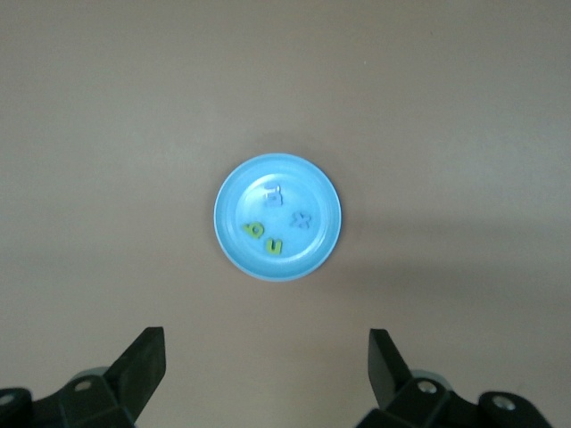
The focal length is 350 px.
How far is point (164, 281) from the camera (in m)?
0.581
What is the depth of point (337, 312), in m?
0.578
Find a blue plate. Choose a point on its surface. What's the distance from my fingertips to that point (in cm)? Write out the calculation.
Where the fingertips would meet: pixel (266, 348), depth ≈ 16.4 cm
Blue plate: pixel (278, 207), depth ≈ 56.0 cm
Ahead = object depth - fingertip depth = 56.0 - 16.4 = 39.6 cm
Right of the fingertips ≈ -0.5 cm
Down from the fingertips ≈ -7.9 cm
Distance = √(ahead² + right² + down²) = √(39.6² + (-0.5)² + (-7.9)²) = 40.4 cm
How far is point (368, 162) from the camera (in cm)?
55.4
